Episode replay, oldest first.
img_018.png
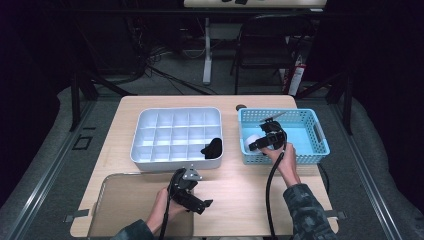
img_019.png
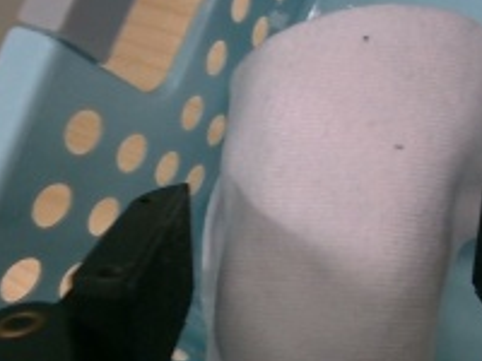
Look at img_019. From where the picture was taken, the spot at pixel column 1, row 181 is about 9 centimetres away.
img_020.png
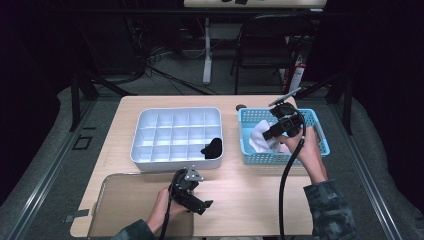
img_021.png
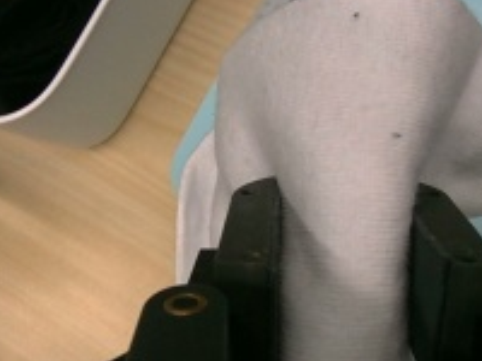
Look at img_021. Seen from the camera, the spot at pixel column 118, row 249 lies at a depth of 29 centimetres.
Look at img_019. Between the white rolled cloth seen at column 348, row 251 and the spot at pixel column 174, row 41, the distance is 12 centimetres.
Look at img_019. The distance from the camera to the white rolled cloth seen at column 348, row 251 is 9 centimetres.
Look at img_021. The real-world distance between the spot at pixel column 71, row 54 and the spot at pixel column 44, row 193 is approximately 9 centimetres.
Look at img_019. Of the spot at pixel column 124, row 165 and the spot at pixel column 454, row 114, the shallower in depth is the spot at pixel column 454, row 114.
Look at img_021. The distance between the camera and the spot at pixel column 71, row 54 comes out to 24 centimetres.
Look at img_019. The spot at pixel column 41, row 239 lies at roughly 10 centimetres from the camera.
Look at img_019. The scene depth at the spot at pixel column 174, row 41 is 18 centimetres.
